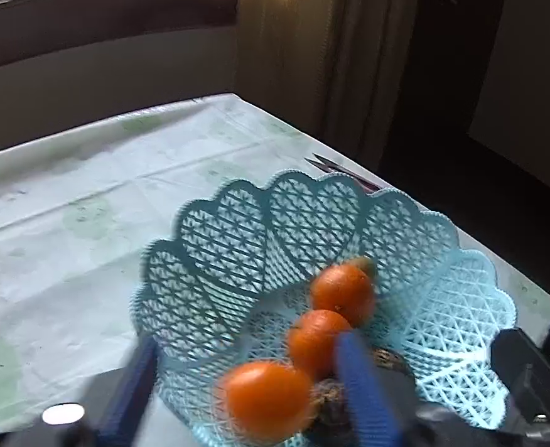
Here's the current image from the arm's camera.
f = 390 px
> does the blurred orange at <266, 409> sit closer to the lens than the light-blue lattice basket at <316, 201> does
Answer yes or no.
yes
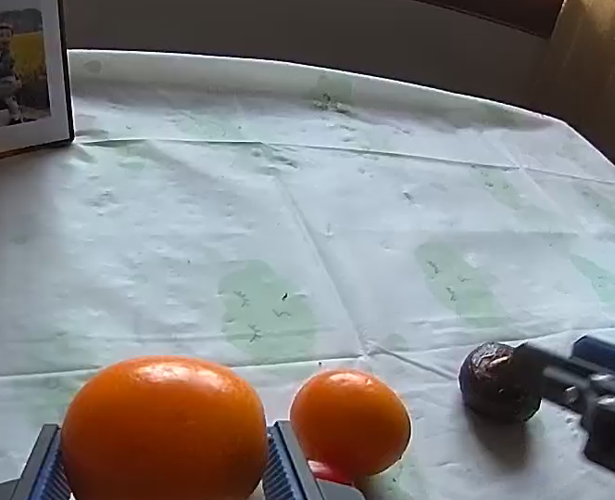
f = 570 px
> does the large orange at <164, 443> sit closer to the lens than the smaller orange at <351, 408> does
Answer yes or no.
yes
